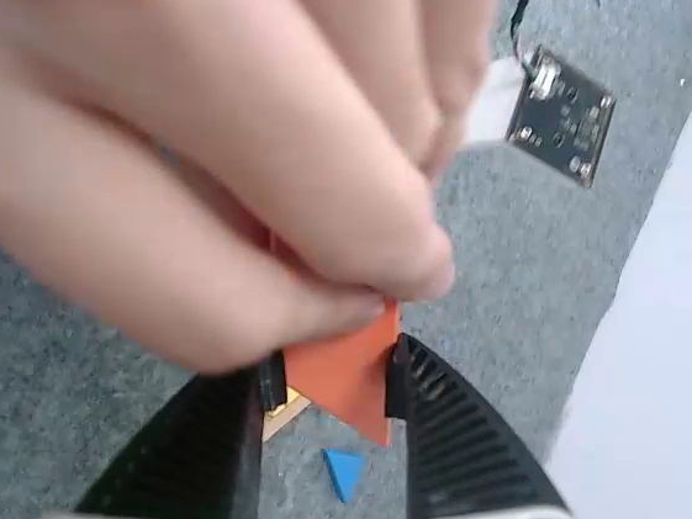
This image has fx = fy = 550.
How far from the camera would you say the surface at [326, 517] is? ~38.3 centimeters
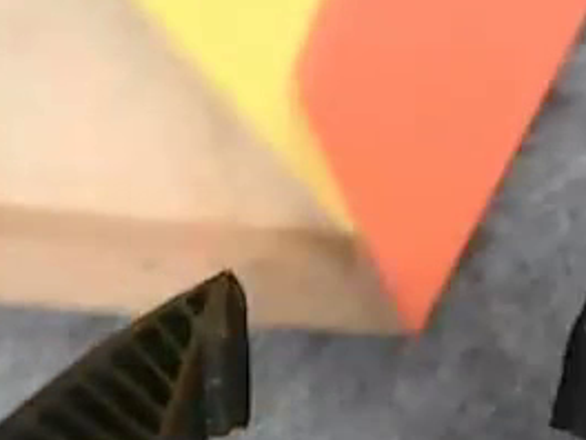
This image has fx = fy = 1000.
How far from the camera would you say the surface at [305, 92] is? ~11.3 centimeters
